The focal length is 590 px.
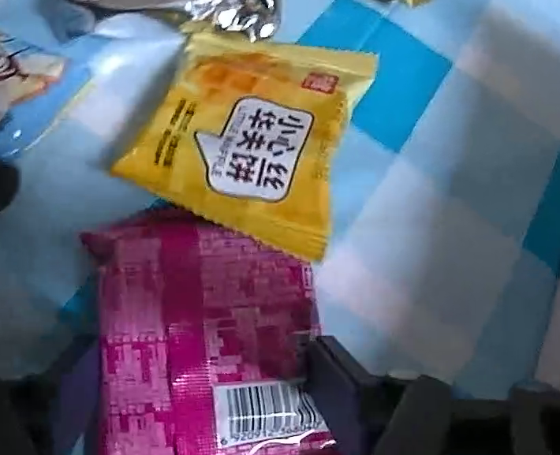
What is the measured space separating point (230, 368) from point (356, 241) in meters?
0.069

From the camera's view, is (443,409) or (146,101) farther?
(146,101)

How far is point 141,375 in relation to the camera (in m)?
0.131

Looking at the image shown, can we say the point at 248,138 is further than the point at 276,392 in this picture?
Yes

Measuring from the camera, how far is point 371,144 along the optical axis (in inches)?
7.95

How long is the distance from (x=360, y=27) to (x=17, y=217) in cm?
14.7

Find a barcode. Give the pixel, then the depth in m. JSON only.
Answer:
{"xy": [266, 412], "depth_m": 0.133}

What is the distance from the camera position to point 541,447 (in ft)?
0.233

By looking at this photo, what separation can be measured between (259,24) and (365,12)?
0.185 ft

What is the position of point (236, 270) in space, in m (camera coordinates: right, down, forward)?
(-0.011, 0.011, 0.146)

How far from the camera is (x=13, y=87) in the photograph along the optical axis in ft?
0.572

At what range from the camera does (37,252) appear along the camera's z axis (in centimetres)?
16.9

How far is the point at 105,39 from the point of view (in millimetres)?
202

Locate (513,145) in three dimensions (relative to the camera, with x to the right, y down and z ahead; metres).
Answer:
(0.091, -0.031, 0.215)

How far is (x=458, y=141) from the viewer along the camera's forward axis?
0.689 ft

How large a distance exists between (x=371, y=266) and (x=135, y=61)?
109 mm

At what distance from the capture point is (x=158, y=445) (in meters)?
0.125

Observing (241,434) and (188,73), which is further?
(188,73)
